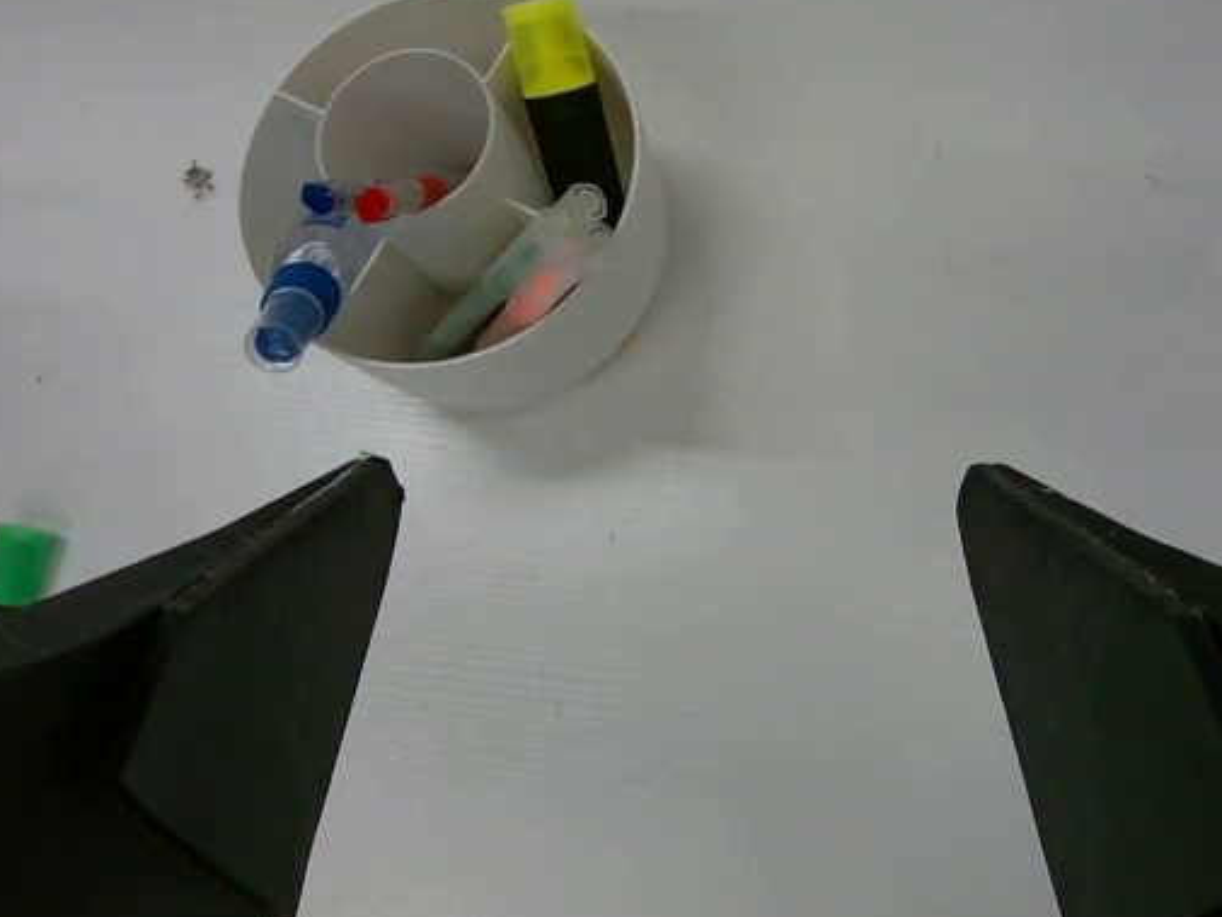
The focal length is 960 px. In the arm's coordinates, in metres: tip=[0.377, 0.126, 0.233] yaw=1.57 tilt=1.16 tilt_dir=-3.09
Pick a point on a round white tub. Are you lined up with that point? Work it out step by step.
Round white tub: at (596, 335)
Going straight down, the gripper lands at: (762, 581)
Error right in the image ≈ -0.056 m
Error up in the image ≈ 0.086 m
Image right, in the arm's axes = (cos(yaw), sin(yaw)) = (cos(1.57), sin(1.57)) = (0.001, 1.000)
Image up, in the arm's axes = (-sin(yaw), cos(yaw)) = (-1.000, 0.001)
Move = error right × image right + error up × image up = -0.056 × (0.001, 1.000) + 0.086 × (-1.000, 0.001) = (-0.086, -0.056) m
New position = tip + move = (0.377, 0.126) + (-0.086, -0.056) = (0.291, 0.070) m
Distance to move = √((-0.086)² + (-0.056)²) = 0.103 m
Lined up (within 0.02 m)? 0.103 ≥ 0.02, so no
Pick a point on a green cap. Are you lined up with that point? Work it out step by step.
Green cap: at (13, 564)
Going straight down, the gripper lands at: (762, 581)
Error right in the image ≈ -0.317 m
Error up in the image ≈ 0.009 m
Image right, in the arm's axes = (cos(yaw), sin(yaw)) = (cos(1.57), sin(1.57)) = (0.001, 1.000)
Image up, in the arm's axes = (-sin(yaw), cos(yaw)) = (-1.000, 0.001)
Move = error right × image right + error up × image up = -0.317 × (0.001, 1.000) + 0.009 × (-1.000, 0.001) = (-0.009, -0.317) m
New position = tip + move = (0.377, 0.126) + (-0.009, -0.317) = (0.368, -0.191) m
Distance to move = √((-0.009)² + (-0.317)²) = 0.317 m
Lined up (within 0.02 m)? 0.317 ≥ 0.02, so no
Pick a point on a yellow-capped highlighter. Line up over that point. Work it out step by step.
Yellow-capped highlighter: at (560, 100)
Going straight down, the gripper lands at: (762, 581)
Error right in the image ≈ -0.061 m
Error up in the image ≈ 0.163 m
Image right, in the arm's axes = (cos(yaw), sin(yaw)) = (cos(1.57), sin(1.57)) = (0.001, 1.000)
Image up, in the arm's axes = (-sin(yaw), cos(yaw)) = (-1.000, 0.001)
Move = error right × image right + error up × image up = -0.061 × (0.001, 1.000) + 0.163 × (-1.000, 0.001) = (-0.163, -0.061) m
New position = tip + move = (0.377, 0.126) + (-0.163, -0.061) = (0.214, 0.065) m
Distance to move = √((-0.163)² + (-0.061)²) = 0.174 m
Lined up already (within 0.02 m)? 0.174 ≥ 0.02, so no
